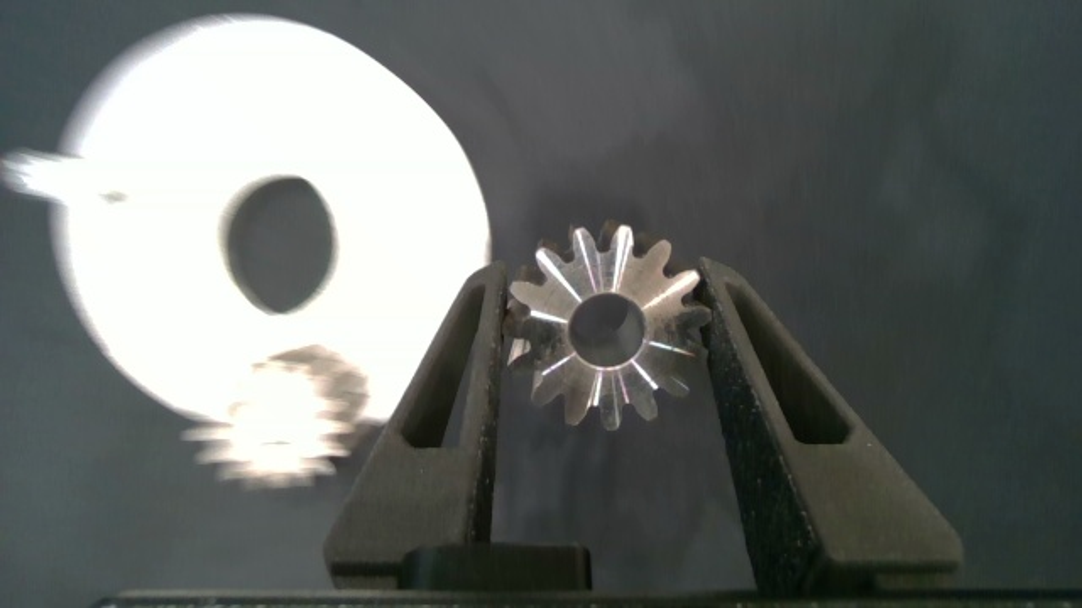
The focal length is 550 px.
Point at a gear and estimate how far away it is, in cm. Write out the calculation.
Pixel: (572, 331)
Endpoints: (610, 230), (610, 429)
Apparent size = 429 - 230 = 199 px
Physical size ~ 4.0 cm
Distance = focal length * physical size / apparent size = 550 * 4.0 / 199 = 11.1 cm
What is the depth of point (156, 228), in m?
0.184
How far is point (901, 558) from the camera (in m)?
0.061
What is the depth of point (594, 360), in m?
0.111
